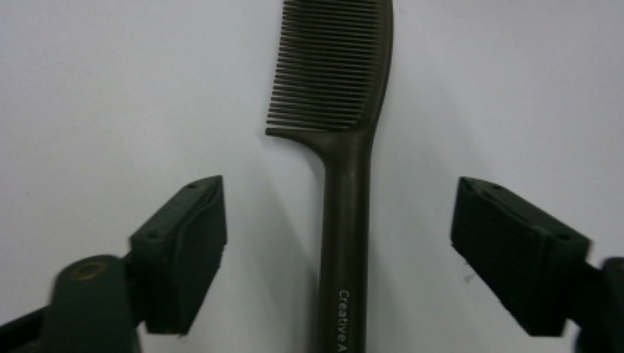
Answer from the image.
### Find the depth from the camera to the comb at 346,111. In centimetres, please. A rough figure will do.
14 cm.

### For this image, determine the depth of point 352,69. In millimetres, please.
139 mm.

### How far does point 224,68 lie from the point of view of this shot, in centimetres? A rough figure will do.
14 cm.

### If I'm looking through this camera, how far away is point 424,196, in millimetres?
143 mm.

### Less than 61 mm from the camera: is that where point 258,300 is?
No.

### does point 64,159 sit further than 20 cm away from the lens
No.

